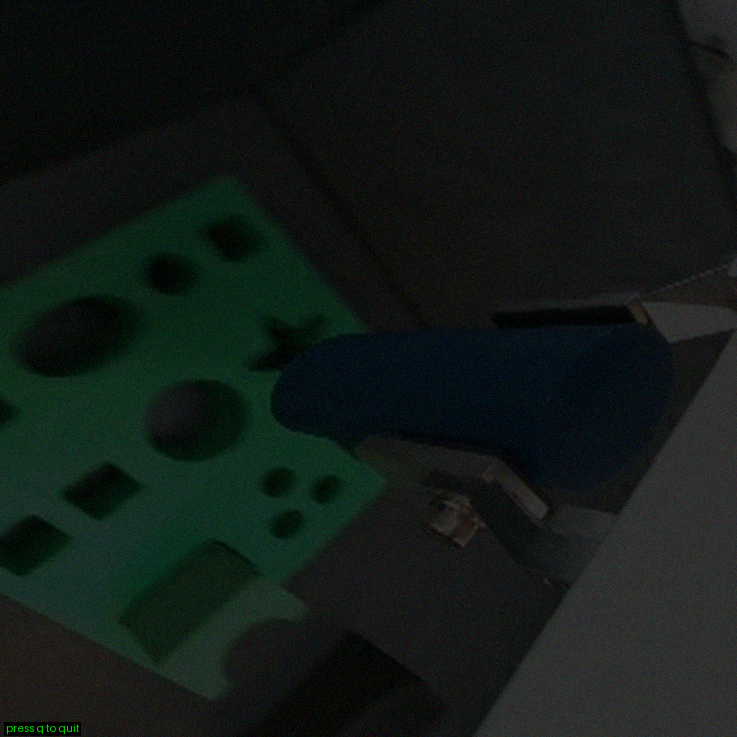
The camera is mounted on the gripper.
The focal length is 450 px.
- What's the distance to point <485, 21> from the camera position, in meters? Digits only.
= 0.30
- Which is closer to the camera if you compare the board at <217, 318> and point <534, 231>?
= board at <217, 318>
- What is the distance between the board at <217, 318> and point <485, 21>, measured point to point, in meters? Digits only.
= 0.24
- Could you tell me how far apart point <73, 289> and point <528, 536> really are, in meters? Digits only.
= 0.22
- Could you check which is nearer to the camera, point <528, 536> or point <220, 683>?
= point <528, 536>
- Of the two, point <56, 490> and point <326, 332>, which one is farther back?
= point <326, 332>
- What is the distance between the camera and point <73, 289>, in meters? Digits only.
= 0.25
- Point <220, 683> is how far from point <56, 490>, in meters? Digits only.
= 0.13
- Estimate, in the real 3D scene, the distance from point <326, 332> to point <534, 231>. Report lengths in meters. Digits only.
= 0.16
